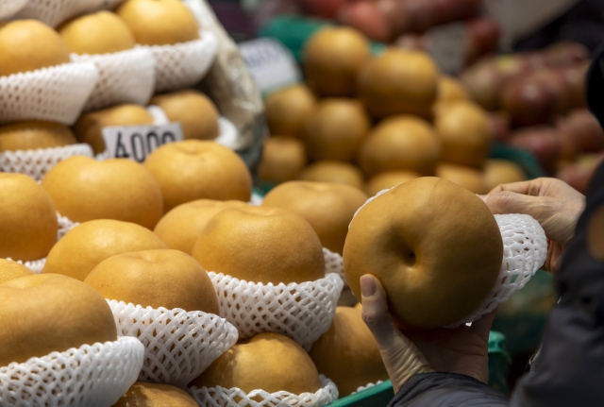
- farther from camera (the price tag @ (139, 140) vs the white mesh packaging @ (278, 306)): The price tag
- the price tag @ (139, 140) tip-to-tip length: 8 cm
